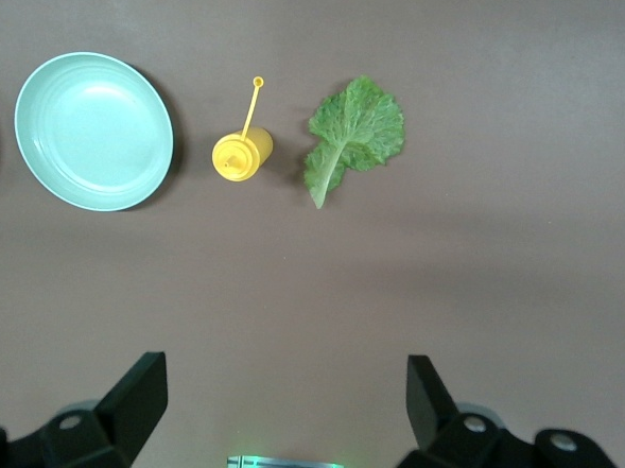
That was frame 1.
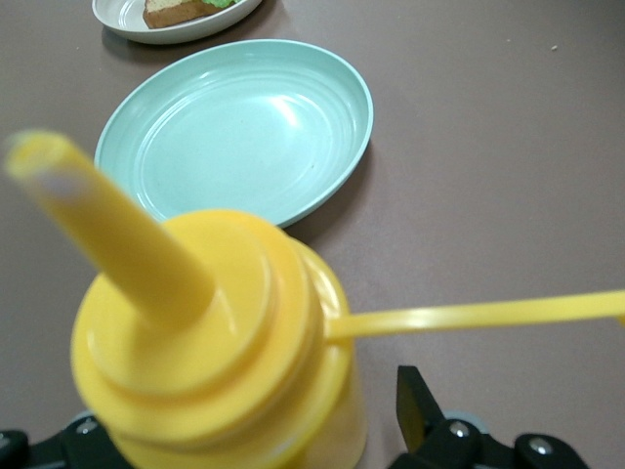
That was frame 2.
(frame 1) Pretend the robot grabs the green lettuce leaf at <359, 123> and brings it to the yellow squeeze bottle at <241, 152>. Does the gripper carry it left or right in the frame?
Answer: left
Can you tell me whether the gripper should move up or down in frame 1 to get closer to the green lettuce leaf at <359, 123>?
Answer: up
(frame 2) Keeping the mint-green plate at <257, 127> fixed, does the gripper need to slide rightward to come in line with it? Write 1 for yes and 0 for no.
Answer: 0
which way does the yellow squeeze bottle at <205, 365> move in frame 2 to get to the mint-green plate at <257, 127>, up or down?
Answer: up
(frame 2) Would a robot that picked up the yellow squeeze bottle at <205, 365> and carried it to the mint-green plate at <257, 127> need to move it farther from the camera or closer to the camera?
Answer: farther
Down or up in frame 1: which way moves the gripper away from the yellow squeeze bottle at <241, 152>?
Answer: down
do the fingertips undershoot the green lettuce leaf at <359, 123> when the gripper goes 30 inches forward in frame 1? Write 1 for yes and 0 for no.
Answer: 0
